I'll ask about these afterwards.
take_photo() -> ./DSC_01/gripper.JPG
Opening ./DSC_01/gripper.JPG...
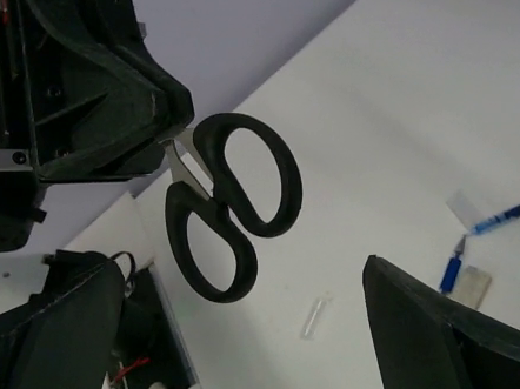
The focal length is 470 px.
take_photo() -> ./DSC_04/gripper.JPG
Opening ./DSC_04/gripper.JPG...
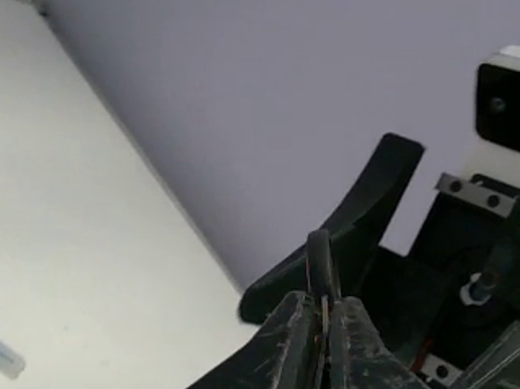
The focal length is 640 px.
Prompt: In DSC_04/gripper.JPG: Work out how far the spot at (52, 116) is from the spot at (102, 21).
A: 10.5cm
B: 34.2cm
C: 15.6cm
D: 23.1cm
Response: D

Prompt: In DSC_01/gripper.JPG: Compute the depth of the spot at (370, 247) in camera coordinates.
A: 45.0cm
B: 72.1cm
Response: A

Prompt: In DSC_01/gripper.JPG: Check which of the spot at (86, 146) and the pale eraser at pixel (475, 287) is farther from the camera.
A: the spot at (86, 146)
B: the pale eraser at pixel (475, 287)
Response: B

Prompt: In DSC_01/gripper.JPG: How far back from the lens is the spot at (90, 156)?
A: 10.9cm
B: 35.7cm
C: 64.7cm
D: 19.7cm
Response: D

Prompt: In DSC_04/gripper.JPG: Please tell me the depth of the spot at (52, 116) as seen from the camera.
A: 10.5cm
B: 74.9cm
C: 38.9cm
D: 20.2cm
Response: B

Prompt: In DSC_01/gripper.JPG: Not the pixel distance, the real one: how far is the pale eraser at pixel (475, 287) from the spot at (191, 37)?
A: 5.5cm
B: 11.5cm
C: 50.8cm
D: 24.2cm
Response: C

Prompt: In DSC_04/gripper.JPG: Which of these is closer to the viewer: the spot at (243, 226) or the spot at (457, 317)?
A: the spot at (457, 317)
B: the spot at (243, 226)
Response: A

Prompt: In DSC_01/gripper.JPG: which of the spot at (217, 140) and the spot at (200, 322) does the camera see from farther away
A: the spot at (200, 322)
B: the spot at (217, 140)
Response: A

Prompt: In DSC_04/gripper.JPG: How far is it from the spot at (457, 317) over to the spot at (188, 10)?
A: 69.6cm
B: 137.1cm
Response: A

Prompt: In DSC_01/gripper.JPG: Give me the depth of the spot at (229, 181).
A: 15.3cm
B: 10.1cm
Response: A

